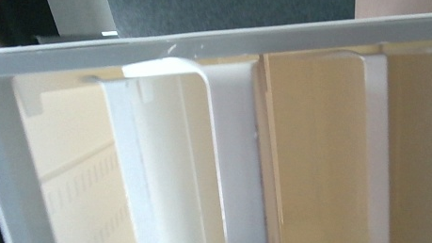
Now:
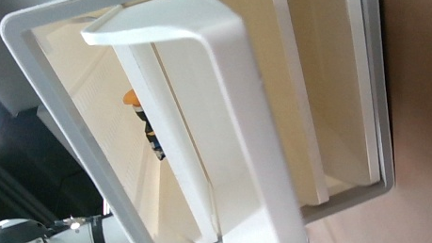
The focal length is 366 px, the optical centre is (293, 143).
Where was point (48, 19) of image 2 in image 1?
[30, 69]
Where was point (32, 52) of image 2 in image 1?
out of view
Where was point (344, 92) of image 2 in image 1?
out of view
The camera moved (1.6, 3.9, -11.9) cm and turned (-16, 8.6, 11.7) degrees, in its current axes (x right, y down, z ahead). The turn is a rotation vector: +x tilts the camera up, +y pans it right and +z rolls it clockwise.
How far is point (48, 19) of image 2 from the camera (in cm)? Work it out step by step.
Match in image 1: (30, 69)
Lens distortion: small
With the camera's turn undone = (30, 69) rotated by (16, -8.6, -11.7) degrees = (-118, 12)
Disparity in x = -118 - 48 = -166 px
Pixels from centre = -118 - 293 = -411 px
Depth = (focal length * move right - pixels from centre * move ahead) / disparity = (366 * 1.6 - (-411) * (-11.9)) / (-166) = (585.6 - 4890.9) / (-166) = -4305.3 / (-166) = 25.9 cm
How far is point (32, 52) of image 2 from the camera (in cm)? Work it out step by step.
Match in image 1: out of view, so can't triangulate
Estimated depth: about 26.7 cm
